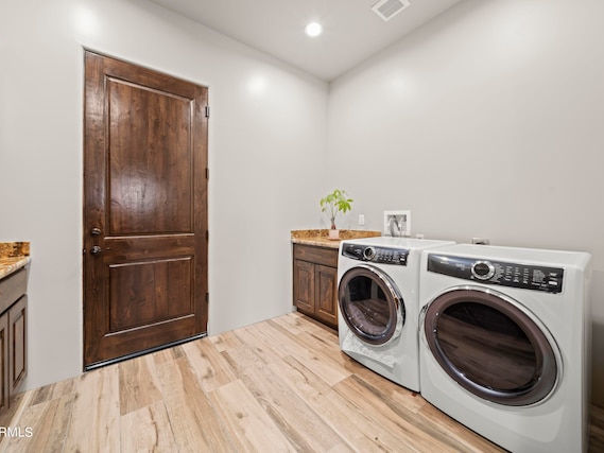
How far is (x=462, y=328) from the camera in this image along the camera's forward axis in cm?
140

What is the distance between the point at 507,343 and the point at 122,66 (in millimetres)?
2945

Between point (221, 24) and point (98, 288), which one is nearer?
point (98, 288)

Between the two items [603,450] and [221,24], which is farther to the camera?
[221,24]

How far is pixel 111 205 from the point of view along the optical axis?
187 cm

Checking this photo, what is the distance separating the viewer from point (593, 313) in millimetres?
1568

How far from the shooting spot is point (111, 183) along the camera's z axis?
1869 mm

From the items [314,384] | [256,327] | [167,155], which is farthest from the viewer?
[256,327]

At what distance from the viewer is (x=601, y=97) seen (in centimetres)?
154

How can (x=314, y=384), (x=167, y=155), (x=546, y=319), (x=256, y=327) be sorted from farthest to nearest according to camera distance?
(x=256, y=327) → (x=167, y=155) → (x=314, y=384) → (x=546, y=319)

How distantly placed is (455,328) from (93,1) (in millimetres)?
3124

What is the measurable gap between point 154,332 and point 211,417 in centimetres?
97

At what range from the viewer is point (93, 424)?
136cm

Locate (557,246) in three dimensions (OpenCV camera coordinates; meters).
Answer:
(1.60, 0.13, 1.68)

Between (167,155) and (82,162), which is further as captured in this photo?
(167,155)

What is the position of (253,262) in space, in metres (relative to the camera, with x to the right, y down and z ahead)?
(-0.50, 0.36, 2.63)

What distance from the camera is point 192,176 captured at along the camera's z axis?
7.36 ft

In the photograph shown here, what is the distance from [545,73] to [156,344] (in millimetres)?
3380

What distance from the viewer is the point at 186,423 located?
4.57 feet

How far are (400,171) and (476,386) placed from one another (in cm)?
178

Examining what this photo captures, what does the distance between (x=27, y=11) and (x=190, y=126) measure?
109 cm

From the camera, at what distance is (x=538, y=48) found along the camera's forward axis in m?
1.74

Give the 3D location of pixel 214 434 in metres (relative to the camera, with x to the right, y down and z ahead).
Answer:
(-0.45, 1.07, 1.33)
